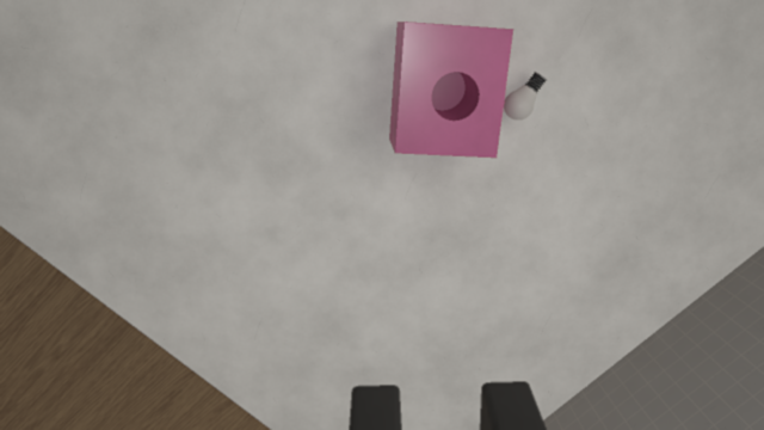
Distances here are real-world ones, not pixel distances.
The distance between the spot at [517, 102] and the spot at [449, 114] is 5.8 cm.
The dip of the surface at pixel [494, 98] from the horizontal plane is 0°.
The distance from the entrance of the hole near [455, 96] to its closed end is 5.5 cm.
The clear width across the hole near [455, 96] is 3.7 cm.
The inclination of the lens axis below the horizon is 71°.
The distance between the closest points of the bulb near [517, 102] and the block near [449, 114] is 1.3 cm.
